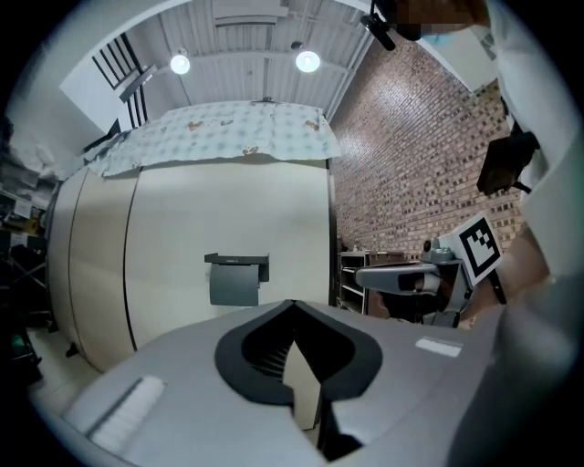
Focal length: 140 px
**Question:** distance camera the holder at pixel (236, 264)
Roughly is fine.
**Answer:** 0.3 m.

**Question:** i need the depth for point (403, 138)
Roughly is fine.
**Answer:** 1.3 m.

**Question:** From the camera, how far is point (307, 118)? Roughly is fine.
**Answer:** 0.5 m.

